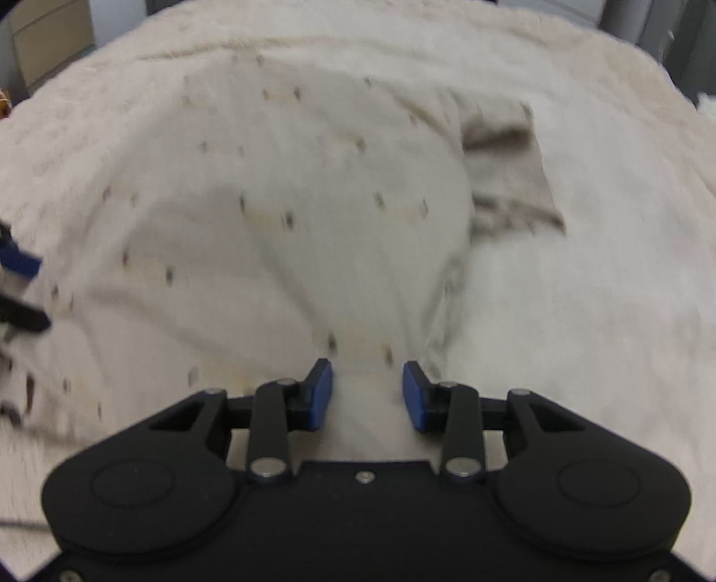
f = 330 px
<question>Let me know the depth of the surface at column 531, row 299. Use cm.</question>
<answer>18.8 cm</answer>
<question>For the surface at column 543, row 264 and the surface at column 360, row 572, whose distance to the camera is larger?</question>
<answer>The surface at column 543, row 264</answer>
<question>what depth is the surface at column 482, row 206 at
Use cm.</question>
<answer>21.7 cm</answer>
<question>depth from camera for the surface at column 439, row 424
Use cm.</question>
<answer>9.9 cm</answer>
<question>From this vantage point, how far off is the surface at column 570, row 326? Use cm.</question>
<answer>17.9 cm</answer>
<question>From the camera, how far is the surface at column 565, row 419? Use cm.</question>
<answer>7.5 cm</answer>
